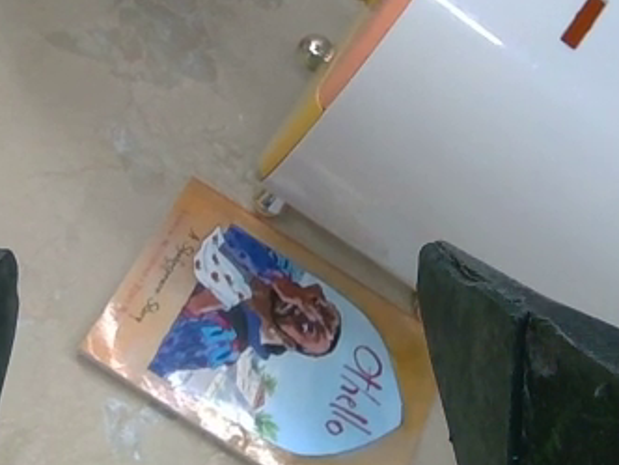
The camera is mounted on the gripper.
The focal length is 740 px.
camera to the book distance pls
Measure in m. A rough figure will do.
0.43 m
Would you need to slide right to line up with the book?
Yes
